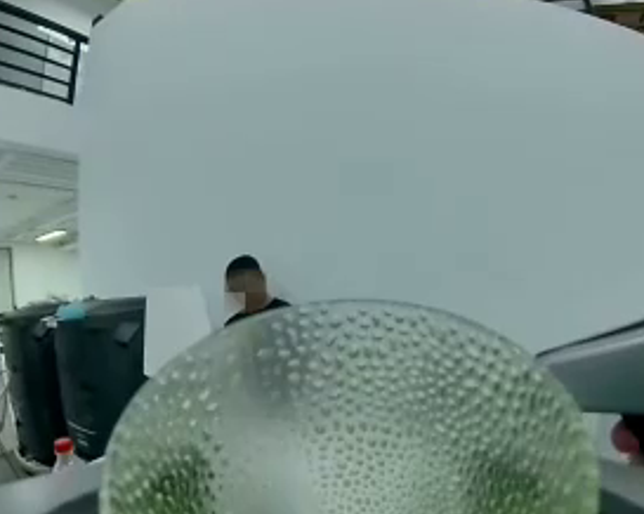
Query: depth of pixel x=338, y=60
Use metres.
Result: 1.700 m
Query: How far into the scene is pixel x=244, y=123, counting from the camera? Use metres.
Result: 1.939 m
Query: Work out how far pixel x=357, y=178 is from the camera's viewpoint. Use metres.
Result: 1.652 m
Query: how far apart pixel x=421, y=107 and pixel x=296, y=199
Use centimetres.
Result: 74.6 cm
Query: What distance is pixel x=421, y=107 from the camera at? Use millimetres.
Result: 1525 mm
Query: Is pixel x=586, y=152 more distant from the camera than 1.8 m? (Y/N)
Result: N
